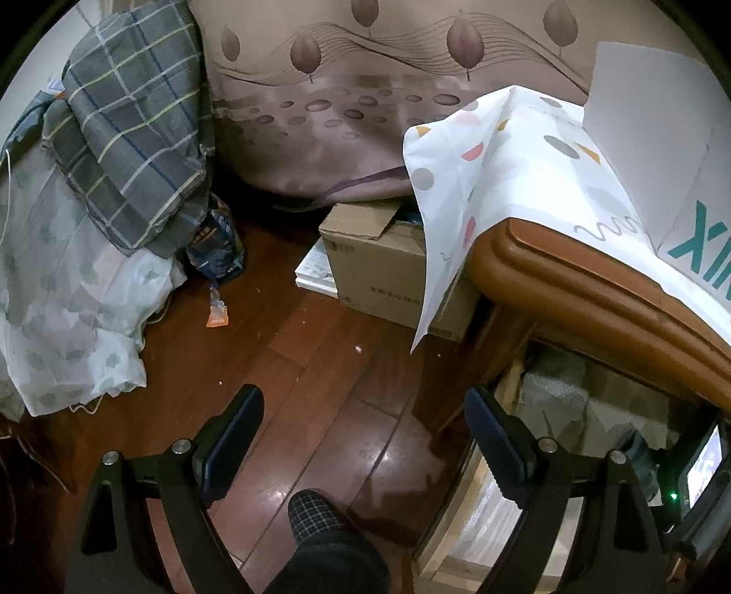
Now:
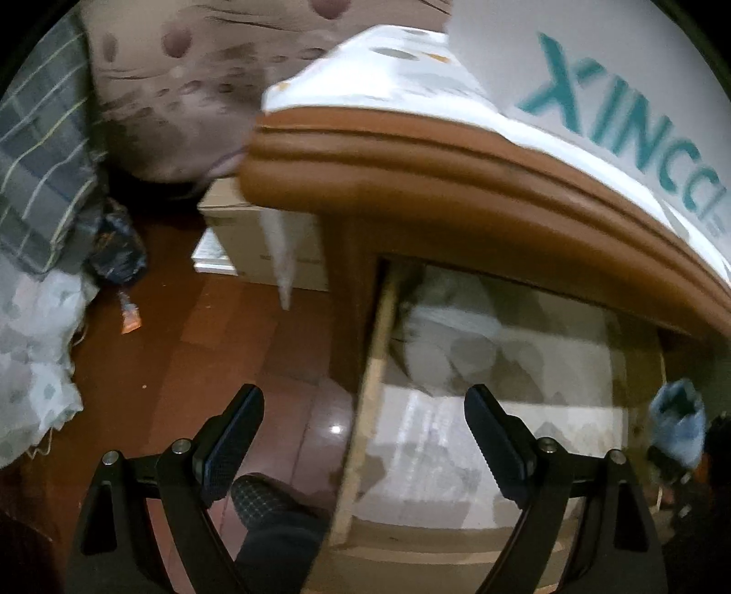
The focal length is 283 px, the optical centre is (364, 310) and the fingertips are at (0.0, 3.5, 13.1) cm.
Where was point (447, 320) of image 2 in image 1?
[554, 391]
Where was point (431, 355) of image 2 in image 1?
[535, 418]
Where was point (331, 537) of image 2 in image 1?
[427, 564]
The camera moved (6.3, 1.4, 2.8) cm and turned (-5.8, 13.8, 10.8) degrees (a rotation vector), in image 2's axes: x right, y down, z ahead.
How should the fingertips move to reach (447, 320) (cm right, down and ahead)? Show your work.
In image 1: (554, 391)
Lens distortion: too large to triangulate
Depth ≈ 23.5 cm
Right of the camera ≈ 7.1 cm
Down from the camera ≈ 0.9 cm
From the fingertips = (right, down, depth) - fingertips = (7.1, 0.9, 23.5) - (0.0, 3.5, 13.1) = (7.1, -2.6, 10.4) cm
If I closed now, would that point be between the fingertips? no
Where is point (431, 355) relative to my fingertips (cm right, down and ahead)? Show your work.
In image 1: (535, 418)
Lens distortion: too large to triangulate
Depth ≈ 23.6 cm
Right of the camera = (x - centre x) × depth / focal length = (431 - 364) × 23.6 / 283 = 5.6 cm
Down from the camera = (y - centre y) × depth / focal length = (355 - 310) × 23.6 / 283 = 3.8 cm
From the fingertips = (right, down, depth) - fingertips = (5.6, 3.8, 23.6) - (0.0, 3.5, 13.1) = (5.6, 0.3, 10.5) cm
If I closed now, would that point be between the fingertips? no
